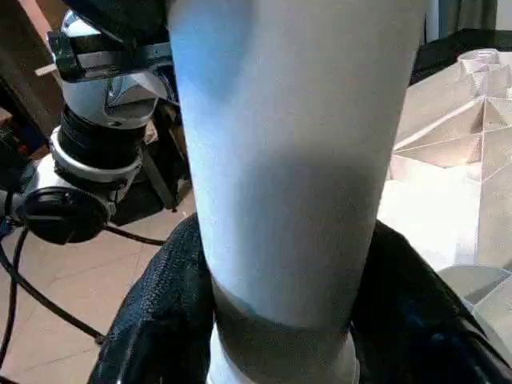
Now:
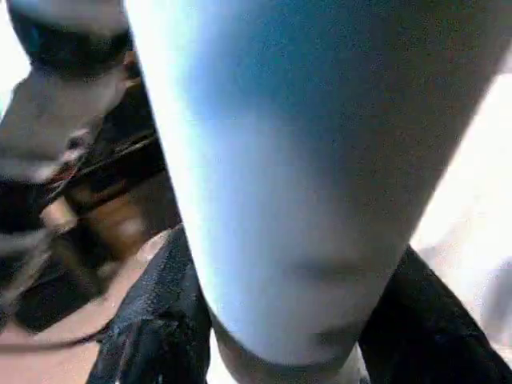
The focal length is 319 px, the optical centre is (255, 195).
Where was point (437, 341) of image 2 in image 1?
on the gripper
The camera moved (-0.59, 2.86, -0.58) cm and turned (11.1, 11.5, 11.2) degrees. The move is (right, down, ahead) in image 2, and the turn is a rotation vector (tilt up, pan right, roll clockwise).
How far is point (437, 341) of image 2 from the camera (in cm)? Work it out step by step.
Match in image 1: it moves with the camera, so can't triangulate
Depth by eye ≈ 6.4 cm
